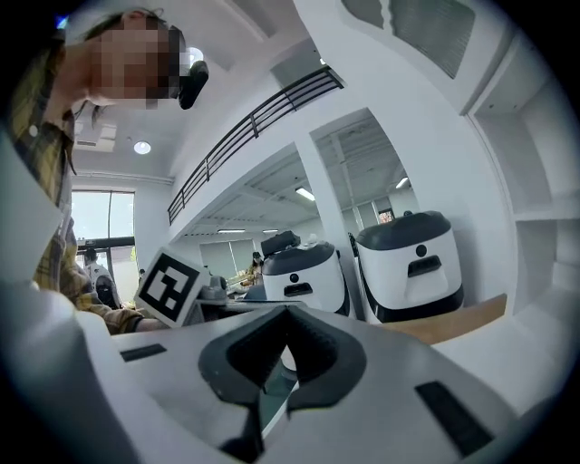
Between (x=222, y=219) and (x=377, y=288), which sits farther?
(x=222, y=219)

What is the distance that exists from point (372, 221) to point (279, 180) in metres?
5.106

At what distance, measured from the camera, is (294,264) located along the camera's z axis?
750 mm

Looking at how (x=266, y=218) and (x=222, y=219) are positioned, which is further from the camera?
(x=266, y=218)

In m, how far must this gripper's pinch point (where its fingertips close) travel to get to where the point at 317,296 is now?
0.676

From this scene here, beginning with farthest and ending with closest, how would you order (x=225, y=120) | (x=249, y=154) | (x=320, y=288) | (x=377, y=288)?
(x=225, y=120)
(x=249, y=154)
(x=320, y=288)
(x=377, y=288)

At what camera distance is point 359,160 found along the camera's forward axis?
2712 mm

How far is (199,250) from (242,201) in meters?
2.737

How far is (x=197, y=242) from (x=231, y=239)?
4.971 feet

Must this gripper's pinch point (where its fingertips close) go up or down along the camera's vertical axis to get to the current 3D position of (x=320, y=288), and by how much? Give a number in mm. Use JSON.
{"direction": "down", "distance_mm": 235}

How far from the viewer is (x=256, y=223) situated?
16.804 feet

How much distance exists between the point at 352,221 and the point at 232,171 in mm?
5722

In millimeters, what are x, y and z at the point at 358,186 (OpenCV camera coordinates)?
(2249, -1637, 4133)

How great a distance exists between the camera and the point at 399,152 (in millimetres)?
988

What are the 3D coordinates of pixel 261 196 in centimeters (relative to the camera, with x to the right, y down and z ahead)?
(-65.6, -88.3, 297.3)

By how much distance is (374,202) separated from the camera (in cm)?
576.4

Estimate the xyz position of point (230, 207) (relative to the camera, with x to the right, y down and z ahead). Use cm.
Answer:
(-157.6, -72.3, 339.0)

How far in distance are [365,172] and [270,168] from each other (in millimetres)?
2661

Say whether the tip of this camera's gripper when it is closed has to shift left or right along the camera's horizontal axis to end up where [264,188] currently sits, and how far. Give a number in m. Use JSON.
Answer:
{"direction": "left", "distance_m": 0.593}

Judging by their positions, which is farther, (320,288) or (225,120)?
(225,120)

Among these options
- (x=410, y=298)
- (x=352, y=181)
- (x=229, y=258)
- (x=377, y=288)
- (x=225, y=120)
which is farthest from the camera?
(x=229, y=258)

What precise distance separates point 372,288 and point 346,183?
368.9 centimetres

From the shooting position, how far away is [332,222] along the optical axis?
4.432ft

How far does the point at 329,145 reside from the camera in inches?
80.61

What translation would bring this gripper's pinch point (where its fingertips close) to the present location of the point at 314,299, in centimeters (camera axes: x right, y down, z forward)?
(13.5, 29.8, 59.8)

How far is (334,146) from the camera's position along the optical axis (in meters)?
2.030

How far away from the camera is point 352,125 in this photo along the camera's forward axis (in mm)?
1402
